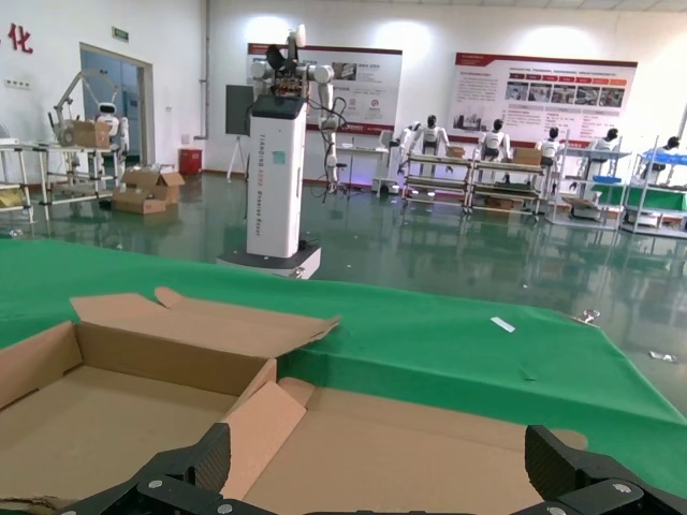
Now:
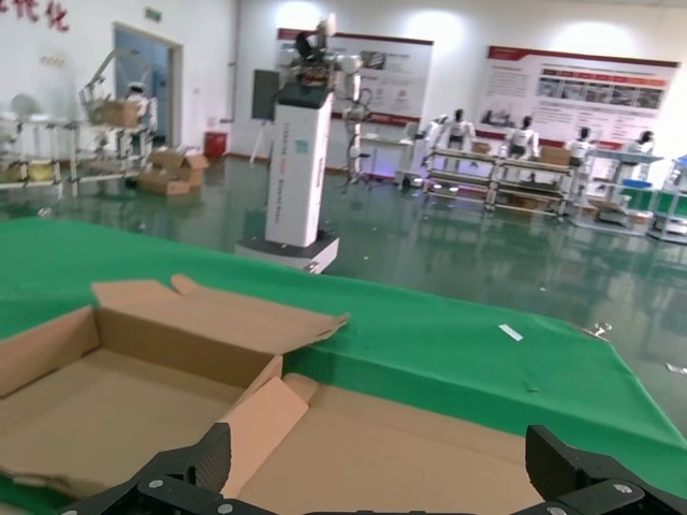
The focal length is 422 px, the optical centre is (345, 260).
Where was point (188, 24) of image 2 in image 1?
[157, 42]
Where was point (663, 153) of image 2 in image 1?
[629, 149]
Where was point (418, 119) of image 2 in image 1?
[391, 127]
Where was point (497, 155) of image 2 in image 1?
[471, 158]
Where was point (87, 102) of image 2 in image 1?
[55, 124]
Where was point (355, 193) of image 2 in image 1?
[334, 203]
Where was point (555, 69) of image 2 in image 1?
[521, 73]
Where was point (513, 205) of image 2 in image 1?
[490, 206]
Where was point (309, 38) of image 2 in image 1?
[280, 50]
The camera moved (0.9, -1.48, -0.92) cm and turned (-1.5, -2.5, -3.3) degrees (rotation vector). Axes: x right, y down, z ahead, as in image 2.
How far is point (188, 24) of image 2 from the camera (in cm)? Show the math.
In image 1: (157, 42)
Lens distortion: small
Without the rotation = (157, 42) rotated by (1.5, 2.5, 3.3) degrees = (189, 22)
Shift in y = 22 − 24 = -2 px, too small to triangulate
Estimated depth ≈ 581.8 cm
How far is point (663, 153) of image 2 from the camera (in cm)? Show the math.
In image 1: (629, 149)
Lens distortion: small
Without the rotation = (629, 149) rotated by (1.5, 2.5, 3.3) degrees = (665, 151)
Shift in x = 665 − 663 = 2 px, too small to triangulate
Estimated depth ≈ 567.8 cm
